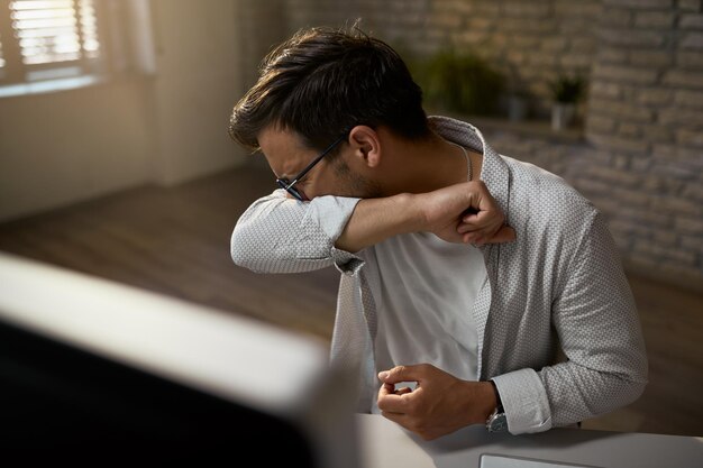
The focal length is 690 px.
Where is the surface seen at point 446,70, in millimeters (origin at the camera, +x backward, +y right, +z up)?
(-4008, 547, 946)

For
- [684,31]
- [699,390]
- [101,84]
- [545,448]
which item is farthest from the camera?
[101,84]

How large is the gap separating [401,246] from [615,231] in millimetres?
2615

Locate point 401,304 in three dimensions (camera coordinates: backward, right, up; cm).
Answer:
(-121, 9, -12)

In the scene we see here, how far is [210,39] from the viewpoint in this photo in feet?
15.9

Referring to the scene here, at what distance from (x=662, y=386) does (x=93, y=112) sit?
3633mm

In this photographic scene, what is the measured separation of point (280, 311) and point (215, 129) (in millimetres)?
2359

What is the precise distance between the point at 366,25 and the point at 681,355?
302 centimetres

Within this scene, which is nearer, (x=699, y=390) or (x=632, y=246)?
(x=699, y=390)

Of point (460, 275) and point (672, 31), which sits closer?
point (460, 275)

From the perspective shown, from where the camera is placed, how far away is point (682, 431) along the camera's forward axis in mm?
2264

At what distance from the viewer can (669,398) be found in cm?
243

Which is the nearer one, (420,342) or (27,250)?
(420,342)

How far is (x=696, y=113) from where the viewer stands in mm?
3084

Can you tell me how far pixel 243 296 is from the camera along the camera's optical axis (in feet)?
10.5

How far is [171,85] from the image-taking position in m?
4.67

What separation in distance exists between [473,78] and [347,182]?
122 inches

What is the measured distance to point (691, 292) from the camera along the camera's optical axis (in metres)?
3.20

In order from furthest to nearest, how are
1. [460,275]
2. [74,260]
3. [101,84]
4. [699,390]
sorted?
[101,84] > [74,260] > [699,390] > [460,275]

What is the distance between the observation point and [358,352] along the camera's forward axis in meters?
1.21

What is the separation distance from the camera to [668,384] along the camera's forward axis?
2.50 metres

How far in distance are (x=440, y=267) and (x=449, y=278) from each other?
0.9 inches

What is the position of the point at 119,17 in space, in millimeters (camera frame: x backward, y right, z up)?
(-4410, -1472, 1376)
